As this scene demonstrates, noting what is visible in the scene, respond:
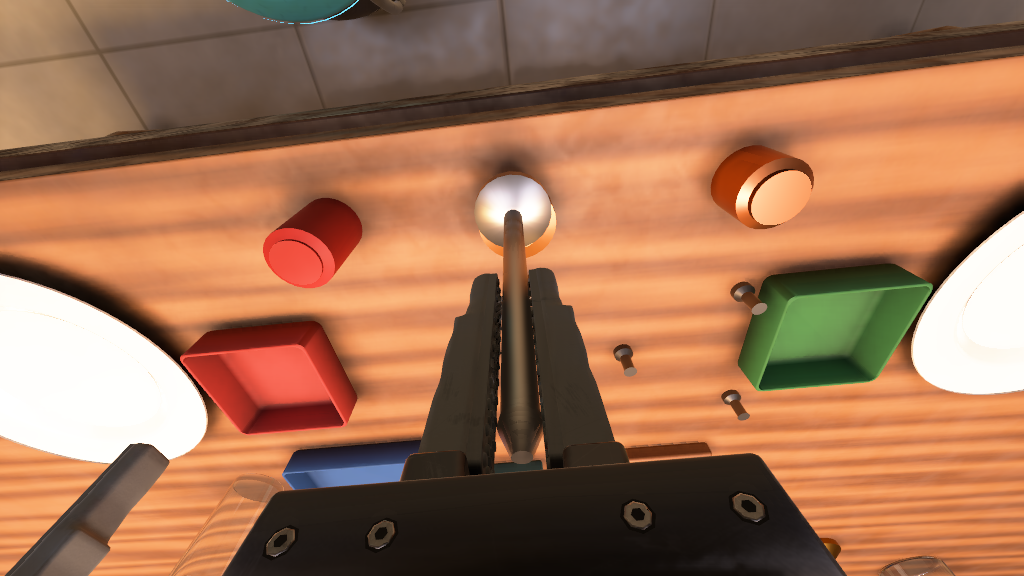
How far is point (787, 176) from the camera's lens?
8.81 inches

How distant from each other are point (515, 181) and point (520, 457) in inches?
6.92

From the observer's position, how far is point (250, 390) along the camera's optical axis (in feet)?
1.227

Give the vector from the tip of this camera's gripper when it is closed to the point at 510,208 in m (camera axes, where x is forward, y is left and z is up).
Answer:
(0.066, 0.002, 0.051)

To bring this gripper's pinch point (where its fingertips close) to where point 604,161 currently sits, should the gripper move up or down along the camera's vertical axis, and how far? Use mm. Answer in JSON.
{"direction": "up", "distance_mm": 89}

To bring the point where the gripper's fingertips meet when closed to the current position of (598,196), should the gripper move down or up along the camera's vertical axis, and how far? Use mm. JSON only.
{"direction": "up", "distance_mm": 68}

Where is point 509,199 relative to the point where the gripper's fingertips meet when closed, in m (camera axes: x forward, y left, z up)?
(0.065, 0.003, 0.056)

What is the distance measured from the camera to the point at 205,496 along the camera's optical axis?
489mm

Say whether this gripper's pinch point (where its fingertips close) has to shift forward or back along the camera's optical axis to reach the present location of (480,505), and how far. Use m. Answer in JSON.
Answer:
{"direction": "back", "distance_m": 0.113}

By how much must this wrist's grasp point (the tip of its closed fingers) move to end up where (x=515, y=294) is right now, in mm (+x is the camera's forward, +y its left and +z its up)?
(-17, 0, -3)

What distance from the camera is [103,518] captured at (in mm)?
150

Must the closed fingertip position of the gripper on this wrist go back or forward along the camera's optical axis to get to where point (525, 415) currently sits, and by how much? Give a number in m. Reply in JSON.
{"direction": "back", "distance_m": 0.068}

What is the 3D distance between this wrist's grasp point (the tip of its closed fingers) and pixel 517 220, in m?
0.066

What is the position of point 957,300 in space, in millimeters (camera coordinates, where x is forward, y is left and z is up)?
(311, -380, -11)

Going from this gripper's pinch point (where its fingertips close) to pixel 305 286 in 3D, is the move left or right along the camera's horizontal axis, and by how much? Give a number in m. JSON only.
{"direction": "left", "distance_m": 0.140}

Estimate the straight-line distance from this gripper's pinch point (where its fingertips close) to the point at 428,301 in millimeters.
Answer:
171

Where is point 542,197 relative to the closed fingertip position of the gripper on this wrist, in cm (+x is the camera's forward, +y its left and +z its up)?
(6.9, -1.9, 5.9)

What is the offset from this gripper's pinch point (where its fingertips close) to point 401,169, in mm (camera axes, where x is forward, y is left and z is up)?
(91, 80, 84)
